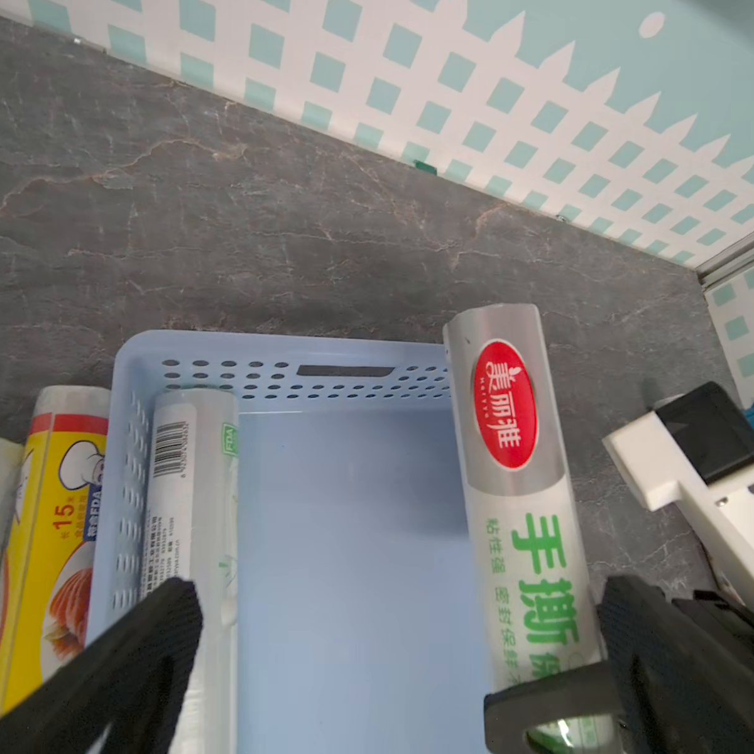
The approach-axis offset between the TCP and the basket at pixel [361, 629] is 11.2 centimeters.
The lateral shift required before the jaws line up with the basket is 2.1 centimeters left.
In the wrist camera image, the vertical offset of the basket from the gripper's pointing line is 18.2 centimeters down.
